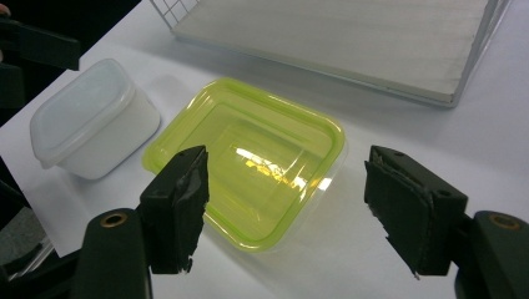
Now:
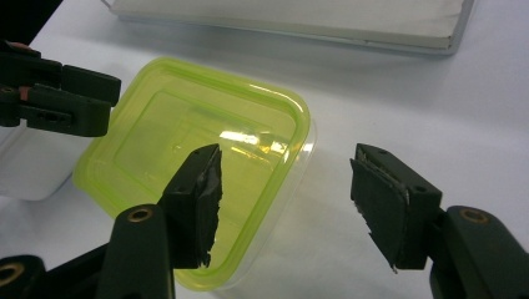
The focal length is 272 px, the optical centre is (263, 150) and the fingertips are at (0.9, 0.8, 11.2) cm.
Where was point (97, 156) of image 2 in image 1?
[163, 145]
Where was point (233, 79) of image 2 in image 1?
[284, 101]
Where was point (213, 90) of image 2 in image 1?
[267, 108]
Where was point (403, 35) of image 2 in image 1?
[417, 88]
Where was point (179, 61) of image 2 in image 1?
[240, 83]
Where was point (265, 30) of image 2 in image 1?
[307, 68]
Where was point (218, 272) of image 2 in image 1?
[264, 241]
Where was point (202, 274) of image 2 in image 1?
[250, 240]
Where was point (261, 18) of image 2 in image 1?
[305, 58]
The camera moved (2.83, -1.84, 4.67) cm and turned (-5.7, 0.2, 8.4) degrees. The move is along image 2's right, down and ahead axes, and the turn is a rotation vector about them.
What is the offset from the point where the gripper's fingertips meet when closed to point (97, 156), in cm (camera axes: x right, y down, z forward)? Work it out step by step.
Match in image 1: (163, 145)
Lens distortion: small
Without the rotation = (163, 145) rotated by (5.7, -0.2, -8.4) degrees = (160, 133)
Disparity in x = 160 - 97 = 63 px
Pixels from centre = 160 - 263 = -103 px
Depth = (focal length * move right - pixels from centre * move ahead) / disparity = (272 * 2.83 - (-103) * 4.67) / 63 = (769.76 - (-481.01)) / 63 = 1250.77 / 63 = 19.9 cm
Right of the camera = (x - centre x) * depth / focal length = (97 - 263) * 19.9 / 272 = -12.1 cm
Down from the camera = (y - centre y) * depth / focal length = (156 - 150) * 19.9 / 272 = 0.4 cm
Offset = (right, down, depth) - fingertips = (-12.1, 0.4, 19.9) - (0.9, 0.8, 11.2) = (-13.0, -0.4, 8.7) cm
Would the fingertips close on that exact spot? no
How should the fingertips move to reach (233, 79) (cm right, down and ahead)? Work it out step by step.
Match in image 1: (284, 101)
Lens distortion: small
Without the rotation = (284, 101) rotated by (5.7, -0.2, -8.4) degrees = (274, 70)
Disparity in x = 274 - 233 = 41 px
Pixels from centre = 274 - 263 = 11 px
Depth = (focal length * move right - pixels from centre * move ahead) / disparity = (272 * 2.83 - 11 * 4.67) / 41 = (769.76 - 51.37) / 41 = 718.39 / 41 = 17.5 cm
Right of the camera = (x - centre x) * depth / focal length = (233 - 263) * 17.5 / 272 = -1.9 cm
Down from the camera = (y - centre y) * depth / focal length = (79 - 150) * 17.5 / 272 = -4.6 cm
Offset = (right, down, depth) - fingertips = (-1.9, -4.6, 17.5) - (0.9, 0.8, 11.2) = (-2.8, -5.4, 6.3) cm
Would the fingertips close on that exact spot? no
